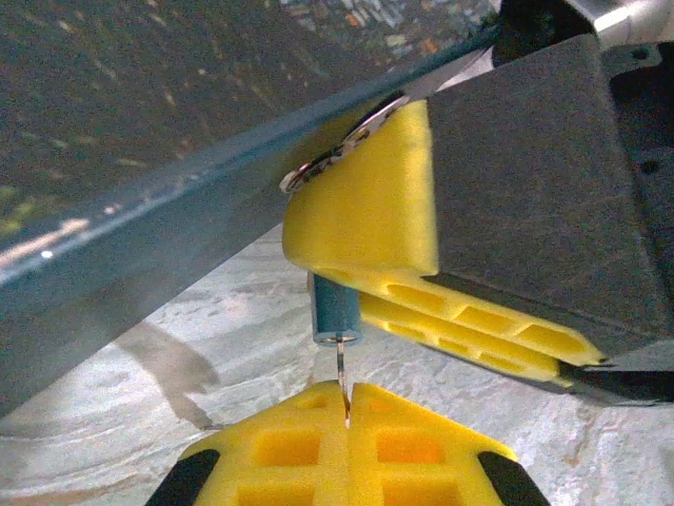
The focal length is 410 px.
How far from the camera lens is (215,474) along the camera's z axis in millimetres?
58

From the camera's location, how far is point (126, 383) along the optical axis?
0.097 m

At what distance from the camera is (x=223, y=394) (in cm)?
10.8

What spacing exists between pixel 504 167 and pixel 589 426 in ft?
0.580

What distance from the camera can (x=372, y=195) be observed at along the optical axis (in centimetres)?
7.7

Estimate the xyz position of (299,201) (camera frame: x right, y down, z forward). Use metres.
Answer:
(-0.010, -0.012, 0.096)

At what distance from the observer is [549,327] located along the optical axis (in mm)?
63

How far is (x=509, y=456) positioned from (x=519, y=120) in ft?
0.180

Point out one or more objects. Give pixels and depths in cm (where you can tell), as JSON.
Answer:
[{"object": "thin pale metal key", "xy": [342, 377]}, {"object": "tiny dark-blue padlock", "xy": [337, 316], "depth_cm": 9.1}]

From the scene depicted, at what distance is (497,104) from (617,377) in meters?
0.061

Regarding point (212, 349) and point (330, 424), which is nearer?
point (330, 424)

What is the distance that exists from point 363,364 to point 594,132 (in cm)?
9.5

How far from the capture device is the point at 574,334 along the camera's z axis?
0.204ft

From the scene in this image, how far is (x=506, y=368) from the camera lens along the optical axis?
9.5cm

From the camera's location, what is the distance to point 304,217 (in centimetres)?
9.3

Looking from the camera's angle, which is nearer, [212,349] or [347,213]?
[347,213]

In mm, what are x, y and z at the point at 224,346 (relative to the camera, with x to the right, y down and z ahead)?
(-32, 25, 113)

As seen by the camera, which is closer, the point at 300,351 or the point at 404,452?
the point at 404,452
